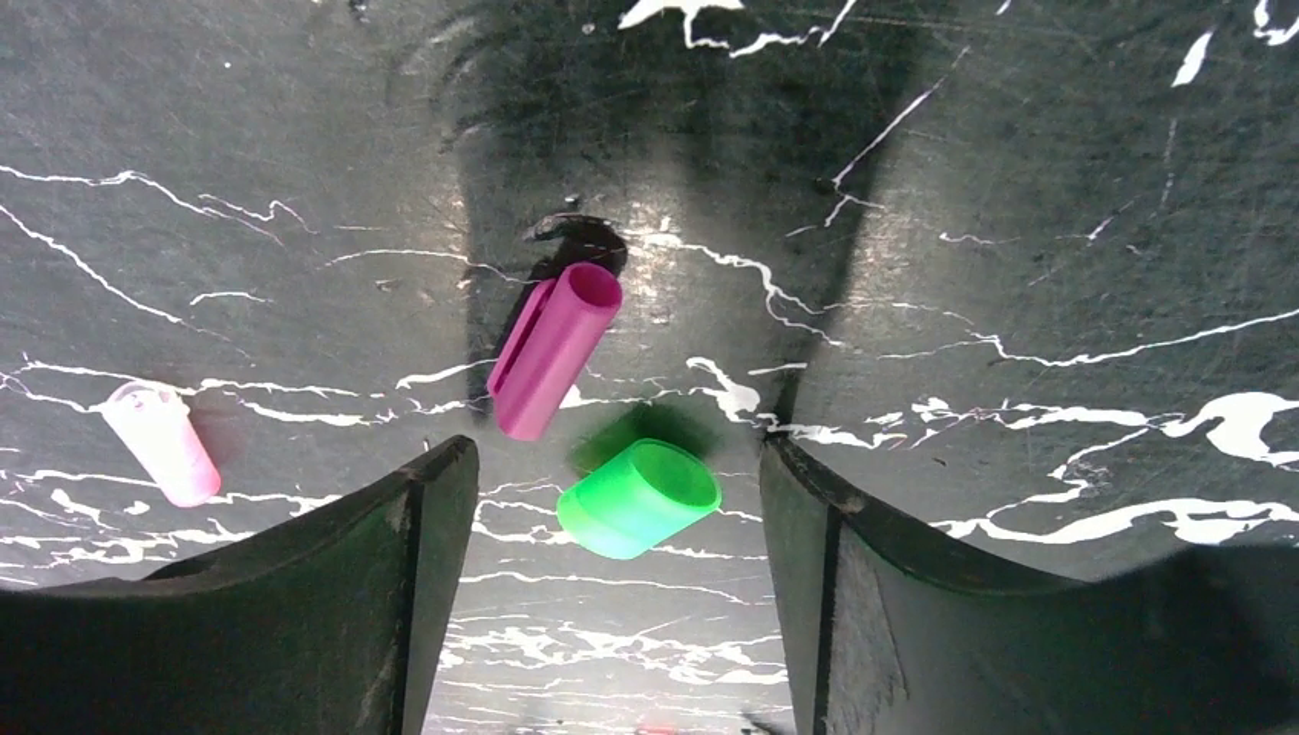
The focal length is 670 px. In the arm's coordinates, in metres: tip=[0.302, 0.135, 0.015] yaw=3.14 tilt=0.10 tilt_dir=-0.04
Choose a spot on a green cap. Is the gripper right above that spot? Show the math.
Green cap: at (651, 490)
Where the gripper would land: (615, 452)
Gap right in the picture ≈ 0.009 m
Gap up in the picture ≈ 0.002 m
Picture right, in the arm's axes = (cos(yaw), sin(yaw)) = (cos(3.14), sin(3.14)) = (-1.000, 0.002)
Picture up, in the arm's axes = (-sin(yaw), cos(yaw)) = (-0.002, -1.000)
Move = gap right * picture right + gap up * picture up = 0.009 * (-1.000, 0.002) + 0.002 * (-0.002, -1.000) = (-0.009, -0.002) m
Target = tip + move = (0.302, 0.135) + (-0.009, -0.002) = (0.293, 0.133) m
Length of the move = sqrt((-0.009)^2 + (-0.002)^2) = 0.009 m
Lined up (within 0.02 m)? 0.009 < 0.02, so yes
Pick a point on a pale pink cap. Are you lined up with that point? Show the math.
Pale pink cap: at (146, 412)
Where the gripper would land: (615, 452)
Gap right in the picture ≈ -0.105 m
Gap up in the picture ≈ 0.007 m
Picture right, in the arm's axes = (cos(yaw), sin(yaw)) = (cos(3.14), sin(3.14)) = (-1.000, 0.002)
Picture up, in the arm's axes = (-sin(yaw), cos(yaw)) = (-0.002, -1.000)
Move = gap right * picture right + gap up * picture up = -0.105 * (-1.000, 0.002) + 0.007 * (-0.002, -1.000) = (0.105, -0.007) m
Target = tip + move = (0.302, 0.135) + (0.105, -0.007) = (0.407, 0.128) m
Length of the move = sqrt(0.105^2 + (-0.007)^2) = 0.105 m
Lined up (within 0.02 m)? 0.105 >= 0.02, so no
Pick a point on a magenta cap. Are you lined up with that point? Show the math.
Magenta cap: at (575, 302)
Where the gripper would land: (615, 452)
Gap right in the picture ≈ -0.004 m
Gap up in the picture ≈ 0.052 m
Picture right, in the arm's axes = (cos(yaw), sin(yaw)) = (cos(3.14), sin(3.14)) = (-1.000, 0.002)
Picture up, in the arm's axes = (-sin(yaw), cos(yaw)) = (-0.002, -1.000)
Move = gap right * picture right + gap up * picture up = -0.004 * (-1.000, 0.002) + 0.052 * (-0.002, -1.000) = (0.004, -0.052) m
Target = tip + move = (0.302, 0.135) + (0.004, -0.052) = (0.306, 0.083) m
Length of the move = sqrt(0.004^2 + (-0.052)^2) = 0.052 m
Lined up (within 0.02 m)? 0.052 >= 0.02, so no
